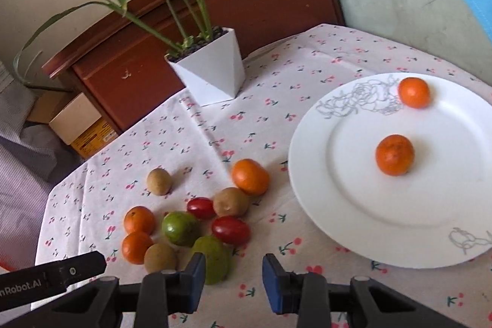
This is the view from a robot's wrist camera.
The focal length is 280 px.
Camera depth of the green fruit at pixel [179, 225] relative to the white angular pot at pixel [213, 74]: closer.
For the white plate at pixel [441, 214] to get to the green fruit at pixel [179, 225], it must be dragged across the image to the left.
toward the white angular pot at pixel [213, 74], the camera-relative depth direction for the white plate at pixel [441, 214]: farther
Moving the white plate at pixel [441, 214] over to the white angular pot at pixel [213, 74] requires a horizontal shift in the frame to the left.
